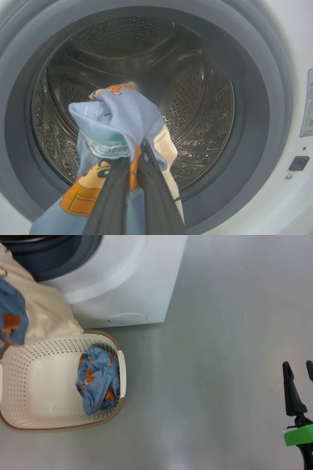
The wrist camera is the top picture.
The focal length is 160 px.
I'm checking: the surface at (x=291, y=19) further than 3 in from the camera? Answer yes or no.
yes

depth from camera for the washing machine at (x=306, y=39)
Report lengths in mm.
about 149 mm

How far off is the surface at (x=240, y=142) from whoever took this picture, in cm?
about 22.6 cm

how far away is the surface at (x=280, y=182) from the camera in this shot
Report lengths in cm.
about 22.4 cm

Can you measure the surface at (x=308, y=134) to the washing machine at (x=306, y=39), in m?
about 0.109 m

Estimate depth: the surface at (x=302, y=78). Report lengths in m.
about 0.166 m

